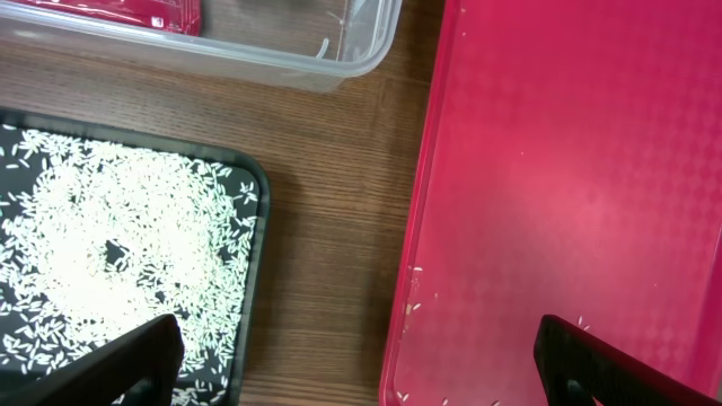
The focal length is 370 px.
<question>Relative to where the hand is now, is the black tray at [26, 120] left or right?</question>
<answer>Left.</answer>
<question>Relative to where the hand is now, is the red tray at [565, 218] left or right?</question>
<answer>Right.</answer>
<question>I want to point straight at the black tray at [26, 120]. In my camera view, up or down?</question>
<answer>Up.</answer>
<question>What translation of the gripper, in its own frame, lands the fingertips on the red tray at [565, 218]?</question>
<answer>Right: 16.0 cm, then down: 6.3 cm, then forward: 18.1 cm.</answer>
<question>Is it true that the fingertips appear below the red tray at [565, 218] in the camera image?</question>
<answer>Yes.</answer>
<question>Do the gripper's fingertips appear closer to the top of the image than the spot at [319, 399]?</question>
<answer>Yes.</answer>
